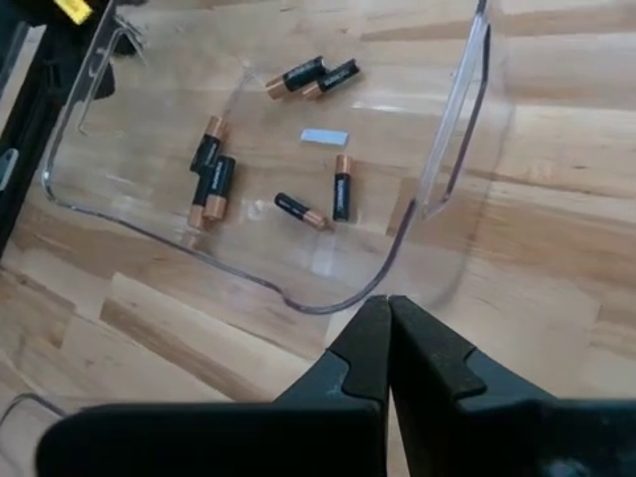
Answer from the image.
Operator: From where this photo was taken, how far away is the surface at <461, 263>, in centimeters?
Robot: Somewhere near 23.2 centimeters.
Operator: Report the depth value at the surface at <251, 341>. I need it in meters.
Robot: Roughly 0.297 meters from the viewpoint.
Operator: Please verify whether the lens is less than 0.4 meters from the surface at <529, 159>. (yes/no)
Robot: Yes.
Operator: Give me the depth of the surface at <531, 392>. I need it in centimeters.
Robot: Roughly 5.8 centimeters from the viewpoint.
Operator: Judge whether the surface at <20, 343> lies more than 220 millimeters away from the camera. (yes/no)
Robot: Yes.
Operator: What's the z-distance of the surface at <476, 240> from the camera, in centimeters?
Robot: I'd say 23.1 centimeters.
